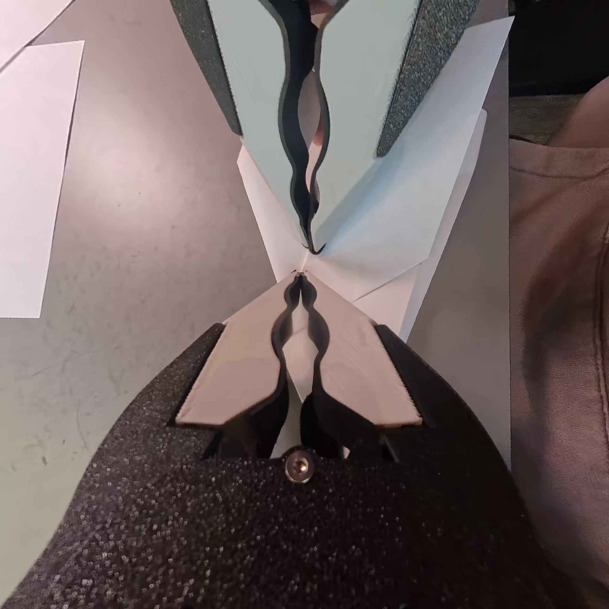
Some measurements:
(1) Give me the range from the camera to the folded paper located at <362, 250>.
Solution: The folded paper located at <362, 250> sits about 6.0 inches away.
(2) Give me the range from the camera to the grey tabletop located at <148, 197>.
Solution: The grey tabletop located at <148, 197> sits about 6.9 inches away.
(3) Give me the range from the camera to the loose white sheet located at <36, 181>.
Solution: The loose white sheet located at <36, 181> sits about 7.4 inches away.
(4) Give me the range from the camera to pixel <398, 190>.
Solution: Pixel <398, 190> sits about 6.1 inches away.
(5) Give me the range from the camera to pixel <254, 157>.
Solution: Pixel <254, 157> sits about 4.4 inches away.
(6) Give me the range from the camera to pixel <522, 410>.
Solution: Pixel <522, 410> sits about 6.1 inches away.
